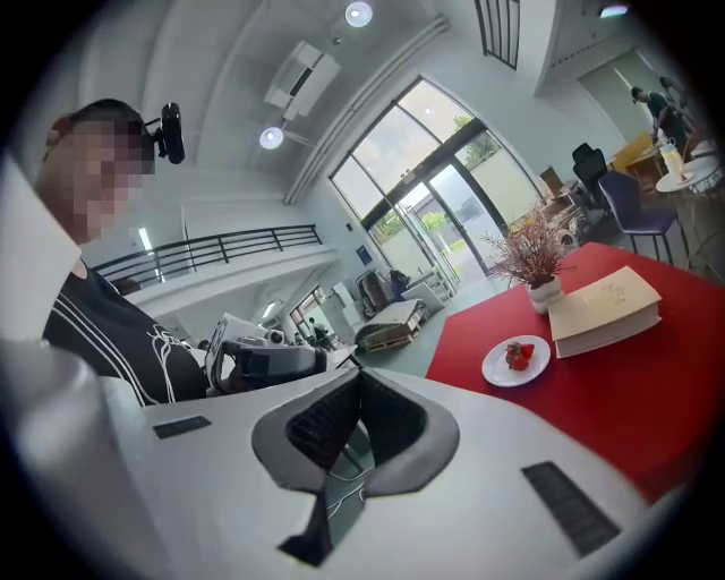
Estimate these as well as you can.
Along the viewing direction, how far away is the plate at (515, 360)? 266 mm
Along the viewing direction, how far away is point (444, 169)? 2899 mm
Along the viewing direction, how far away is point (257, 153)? 3441 mm
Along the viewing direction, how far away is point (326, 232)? 4662 mm
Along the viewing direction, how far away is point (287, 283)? 4579 mm
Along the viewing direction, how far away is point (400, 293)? 3552 mm
